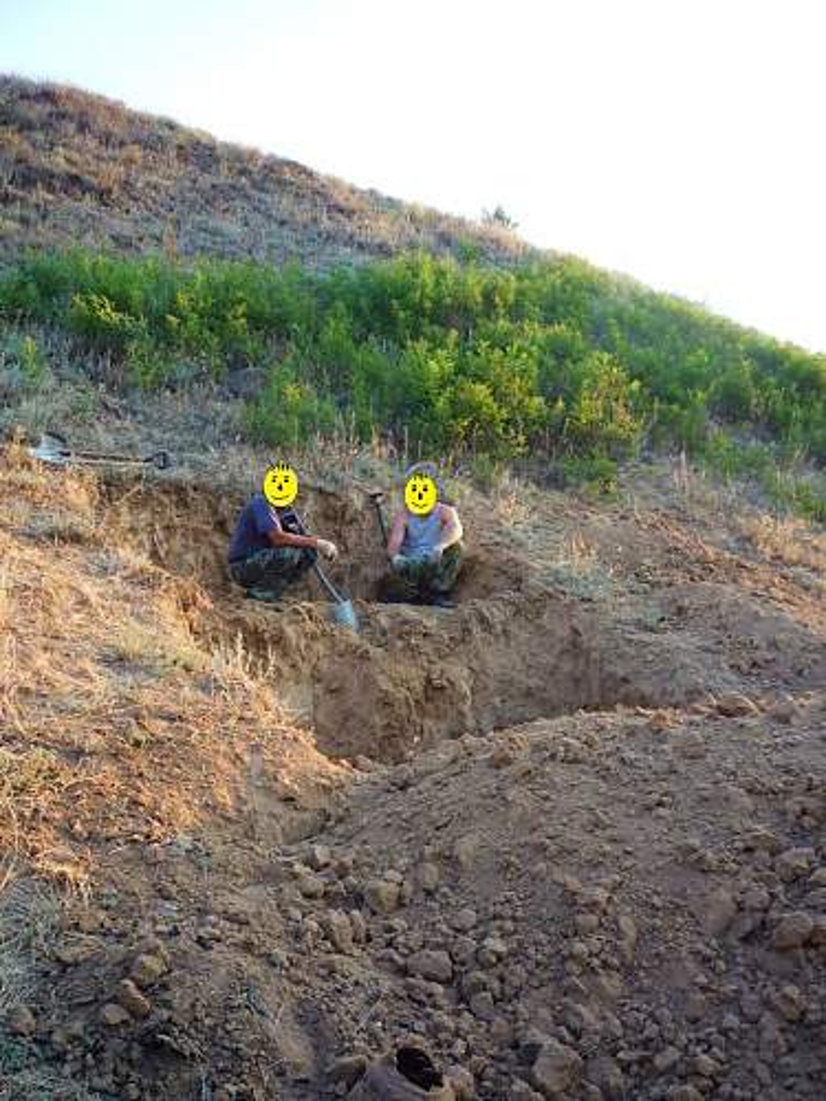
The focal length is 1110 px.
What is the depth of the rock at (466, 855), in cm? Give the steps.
Edge pixels: (465, 836), (465, 869)
Physical size ≈ 9.8 cm
Size in the image = 869 - 836 = 33 px
Depth = focal length * physical size / size in the image = 1110 * 9.8 / 33 = 329.6 cm
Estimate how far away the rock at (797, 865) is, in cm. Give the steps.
Edge pixels: (774, 865), (814, 865)
Physical size ≈ 10.9 cm
Size in the image = 814 - 774 = 40 px
Depth = focal length * physical size / size in the image = 1110 * 10.9 / 40 = 302.5 cm
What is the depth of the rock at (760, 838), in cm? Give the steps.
Edge pixels: (740, 842), (781, 845)
Physical size ≈ 11.7 cm
Size in the image = sqrt((781 - 740)^2 + (845 - 842)^2) = 41 px
Depth = focal length * physical size / size in the image = 1110 * 11.7 / 41 = 316.8 cm
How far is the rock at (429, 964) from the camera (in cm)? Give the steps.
Edge pixels: (406, 966), (453, 966)
Physical size ≈ 12.1 cm
Size in the image = 453 - 406 = 47 px
Depth = focal length * physical size / size in the image = 1110 * 12.1 / 47 = 285.8 cm
